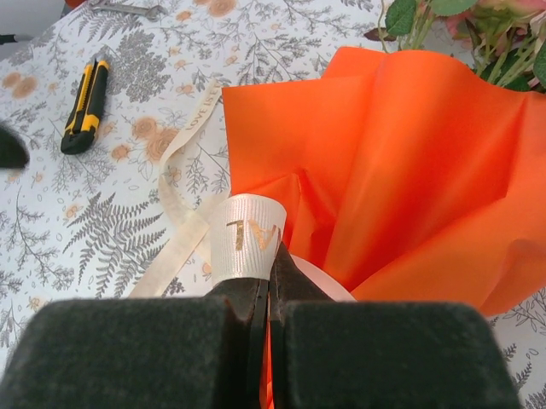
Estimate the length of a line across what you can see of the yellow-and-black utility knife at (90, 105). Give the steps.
True size ≈ 3.8 cm
Edge pixels: (75, 101), (104, 110)
Size in pixels = √((104 − 75)² + (110 − 101)²) = 30 px
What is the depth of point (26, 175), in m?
0.399
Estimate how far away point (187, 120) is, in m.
0.372
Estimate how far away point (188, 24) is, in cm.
44.8
